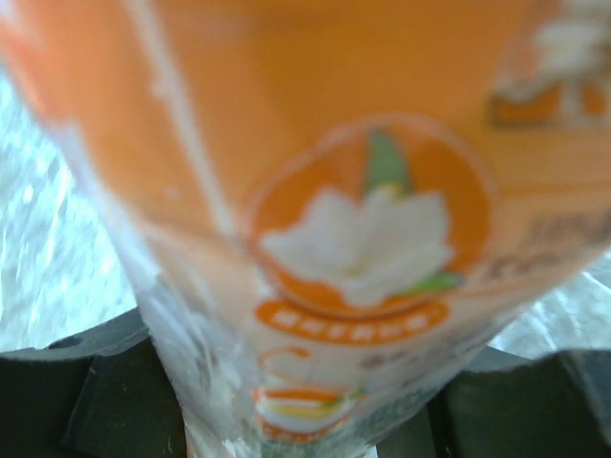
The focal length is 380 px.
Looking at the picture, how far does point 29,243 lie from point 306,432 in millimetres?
324

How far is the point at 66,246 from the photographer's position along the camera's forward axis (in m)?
0.294

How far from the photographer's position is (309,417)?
6.7cm

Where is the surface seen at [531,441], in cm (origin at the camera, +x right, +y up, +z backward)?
(2.7, -2.5, -4.5)

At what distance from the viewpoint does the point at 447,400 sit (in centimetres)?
6.4

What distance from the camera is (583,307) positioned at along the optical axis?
21.5 centimetres

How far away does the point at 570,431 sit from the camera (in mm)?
38

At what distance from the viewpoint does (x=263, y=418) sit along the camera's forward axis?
0.222 ft

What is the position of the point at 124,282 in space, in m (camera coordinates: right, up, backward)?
(-0.133, -0.038, -0.276)

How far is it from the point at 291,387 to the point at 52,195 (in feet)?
1.084

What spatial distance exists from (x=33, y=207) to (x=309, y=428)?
337mm

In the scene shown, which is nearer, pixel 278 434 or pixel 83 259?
pixel 278 434

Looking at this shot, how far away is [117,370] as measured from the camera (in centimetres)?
6.9

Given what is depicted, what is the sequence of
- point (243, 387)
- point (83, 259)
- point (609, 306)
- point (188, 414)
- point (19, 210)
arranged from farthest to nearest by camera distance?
point (19, 210) > point (83, 259) > point (609, 306) > point (188, 414) > point (243, 387)

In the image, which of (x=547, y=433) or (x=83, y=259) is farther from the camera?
(x=83, y=259)

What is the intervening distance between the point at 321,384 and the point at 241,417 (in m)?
0.021

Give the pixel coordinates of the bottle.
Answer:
(363,239)

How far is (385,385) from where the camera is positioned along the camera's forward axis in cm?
6.5
